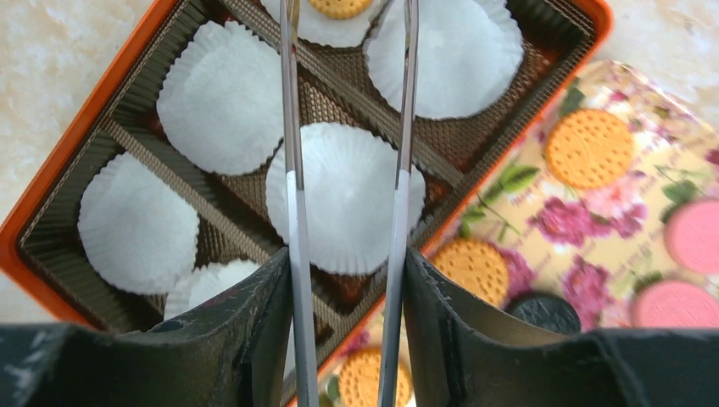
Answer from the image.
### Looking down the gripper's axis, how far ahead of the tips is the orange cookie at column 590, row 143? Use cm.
8.7 centimeters

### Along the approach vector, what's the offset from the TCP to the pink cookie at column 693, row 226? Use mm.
49 millimeters

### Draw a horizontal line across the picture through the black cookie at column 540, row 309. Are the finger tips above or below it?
above

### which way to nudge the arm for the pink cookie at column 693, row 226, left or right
right

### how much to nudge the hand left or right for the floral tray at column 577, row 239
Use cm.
right: 14.1 centimeters

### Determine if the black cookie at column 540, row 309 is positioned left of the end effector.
no

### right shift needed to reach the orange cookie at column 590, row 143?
yes

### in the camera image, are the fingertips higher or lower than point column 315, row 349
higher

